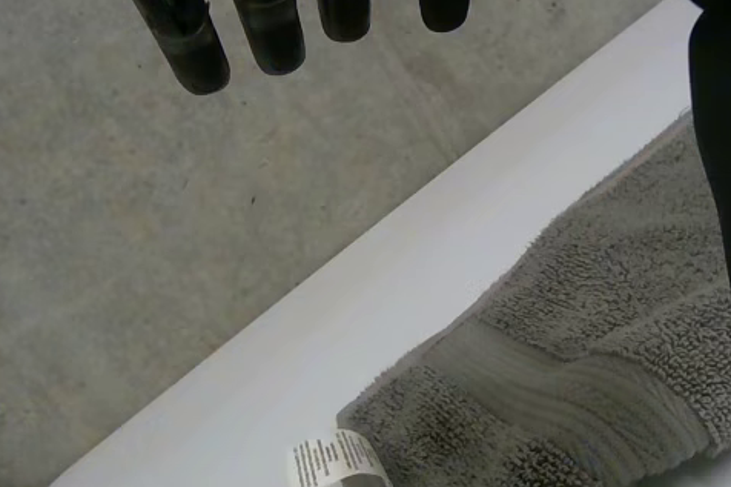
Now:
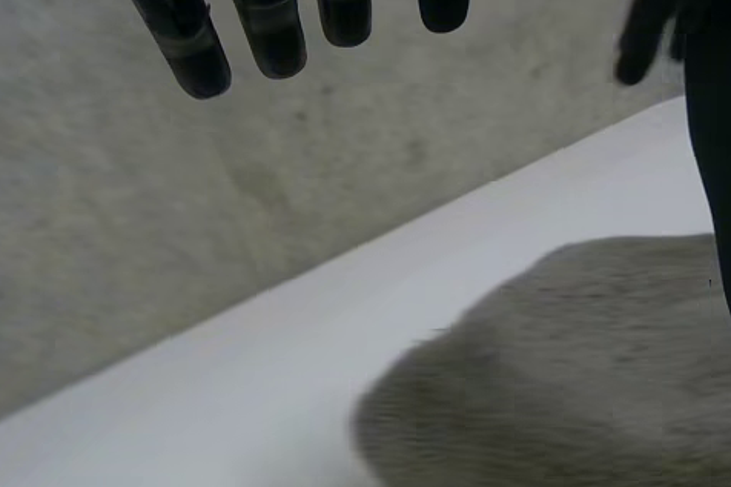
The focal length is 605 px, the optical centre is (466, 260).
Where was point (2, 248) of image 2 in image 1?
[248, 160]
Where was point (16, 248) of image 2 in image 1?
[257, 159]
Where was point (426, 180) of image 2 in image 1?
[568, 36]
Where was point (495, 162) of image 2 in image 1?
[629, 5]
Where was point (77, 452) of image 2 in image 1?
[365, 292]
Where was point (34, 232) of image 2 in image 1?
[267, 143]
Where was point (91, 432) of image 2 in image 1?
[367, 280]
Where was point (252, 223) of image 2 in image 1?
[429, 105]
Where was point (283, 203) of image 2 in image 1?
[450, 82]
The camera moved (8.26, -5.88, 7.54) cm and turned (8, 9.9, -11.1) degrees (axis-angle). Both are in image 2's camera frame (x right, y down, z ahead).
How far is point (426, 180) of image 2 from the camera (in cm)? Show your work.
Same point in image 1: (568, 36)
Lens distortion: small
Without the rotation = (568, 36) rotated by (-8, -9.9, 11.1) degrees = (492, 143)
Shift in x = 492 − 426 = 66 px
Pixels from centre = 492 − 466 = 26 px
Depth = (focal length × move right − pixels from centre × move ahead) / shift = (605 × 8.26 − 26 × 7.54) / 66 = (4997.3 − 196.04) / 66 = 4801.26 / 66 = 72.7 cm
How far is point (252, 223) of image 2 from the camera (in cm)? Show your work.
Same point in image 1: (429, 105)
Lens distortion: small
Without the rotation = (429, 105) rotated by (-8, -9.9, 11.1) degrees = (347, 176)
Shift in x = 347 − 252 = 95 px
Pixels from centre = 347 − 466 = -119 px
Depth = (focal length × move right − pixels from centre × move ahead) / shift = (605 × 8.26 − (-119) × 7.54) / 95 = (4997.3 − (-897.26)) / 95 = 5894.56 / 95 = 62.0 cm
